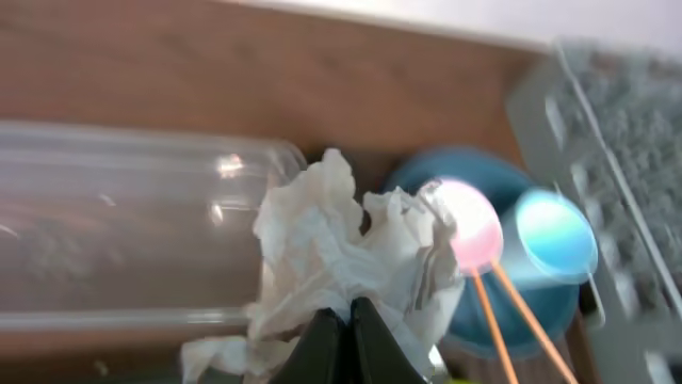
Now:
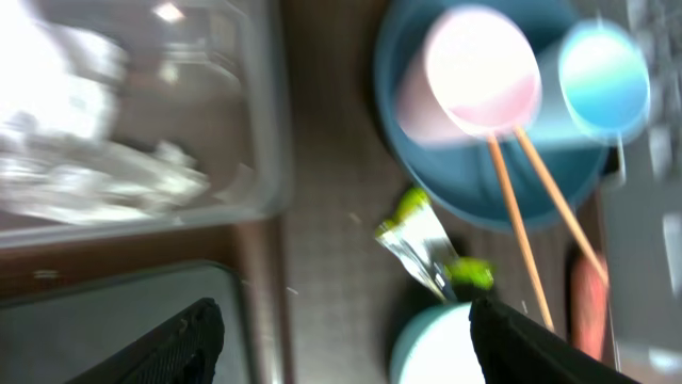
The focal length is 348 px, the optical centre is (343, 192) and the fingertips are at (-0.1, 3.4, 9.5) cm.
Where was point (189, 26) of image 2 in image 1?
[243, 181]
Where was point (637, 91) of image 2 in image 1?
[583, 240]
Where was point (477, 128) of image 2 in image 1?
[463, 263]
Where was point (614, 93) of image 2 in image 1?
[565, 242]
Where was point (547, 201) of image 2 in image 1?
[529, 331]
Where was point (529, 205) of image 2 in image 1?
[513, 334]
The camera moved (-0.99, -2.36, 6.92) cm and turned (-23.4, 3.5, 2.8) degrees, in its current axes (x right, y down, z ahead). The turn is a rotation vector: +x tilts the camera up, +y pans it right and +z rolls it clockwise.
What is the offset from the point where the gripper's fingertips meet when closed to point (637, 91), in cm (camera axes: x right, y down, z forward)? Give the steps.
In image 1: (583, 240)
Lens distortion: small
Without the rotation = (583, 240) rotated by (23.4, -3.5, -2.8) degrees = (559, 85)
Parallax in x = 559 - 637 = -78 px
Pixels from centre = 559 - 343 = 216 px
Depth = (focal length * move right - pixels from centre * move ahead) / parallax = (348 * (-0.99) - 216 * 6.92) / (-78) = (-344.52 - 1494.72) / (-78) = -1839.24 / (-78) = 23.6 cm
Right of the camera: about 20.3 cm
Down from the camera: about -7.0 cm
From the fingertips = (right, down, depth) - fingertips = (20.3, -7.0, 23.6) - (-0.1, 3.4, 9.5) = (20.4, -10.4, 14.1) cm
Between the fingers? no
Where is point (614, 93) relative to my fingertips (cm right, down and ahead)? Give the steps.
In image 1: (565, 242)
Lens distortion: small
Without the rotation = (565, 242) rotated by (23.4, -3.5, -2.8) degrees = (541, 88)
Parallax in x = 541 - 614 = -73 px
Pixels from centre = 541 - 343 = 198 px
Depth = (focal length * move right - pixels from centre * move ahead) / parallax = (348 * (-0.99) - 198 * 6.92) / (-73) = (-344.52 - 1370.16) / (-73) = -1714.68 / (-73) = 23.5 cm
Right of the camera: about 18.5 cm
Down from the camera: about -6.9 cm
From the fingertips = (right, down, depth) - fingertips = (18.5, -6.9, 23.5) - (-0.1, 3.4, 9.5) = (18.6, -10.3, 14.0) cm
Between the fingers? no
